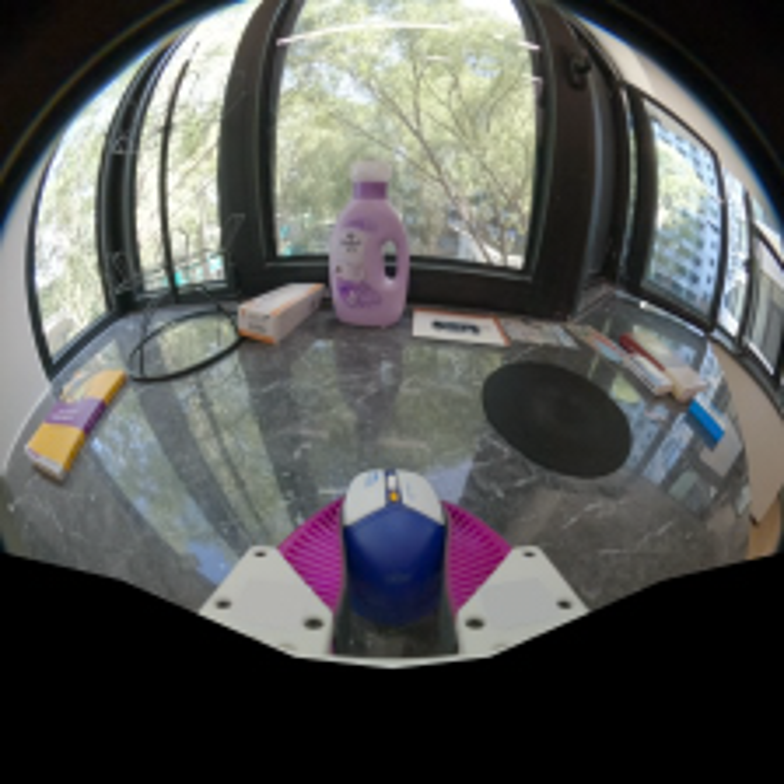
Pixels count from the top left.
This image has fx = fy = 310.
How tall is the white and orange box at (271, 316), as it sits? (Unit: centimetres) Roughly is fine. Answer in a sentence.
The white and orange box at (271, 316) stands 5 cm high.
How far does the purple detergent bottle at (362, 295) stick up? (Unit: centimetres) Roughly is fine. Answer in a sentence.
In this pose, the height of the purple detergent bottle at (362, 295) is 25 cm.
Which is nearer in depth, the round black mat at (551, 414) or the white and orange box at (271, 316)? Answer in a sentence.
Comparing the round black mat at (551, 414) with the white and orange box at (271, 316), the nearer to the camera is the round black mat.
